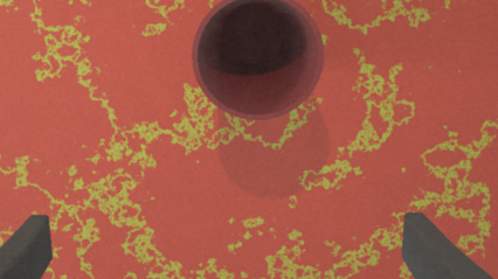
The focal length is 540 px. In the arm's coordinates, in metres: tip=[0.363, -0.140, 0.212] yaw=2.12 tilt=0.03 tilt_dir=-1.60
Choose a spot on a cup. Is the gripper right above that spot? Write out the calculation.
Cup: pixel (257, 55)
Spot straight below the gripper: (233, 86)
Error right in the image ≈ 0.017 m
Error up in the image ≈ 0.010 m
Image right, in the arm's axes = (cos(yaw), sin(yaw)) = (cos(2.12), sin(2.12)) = (-0.522, 0.853)
Image up, in the arm's axes = (-sin(yaw), cos(yaw)) = (-0.853, -0.522)
Move = error right × image right + error up × image up = 0.017 × (-0.522, 0.853) + 0.010 × (-0.853, -0.522) = (-0.017, 0.009) m
Goal = tip + move = (0.363, -0.140) + (-0.017, 0.009) = (0.346, -0.131) m
Distance to move = √((-0.017)² + 0.009²) = 0.019 m
Lined up (within 0.02 m)? 0.019 < 0.02, so yes
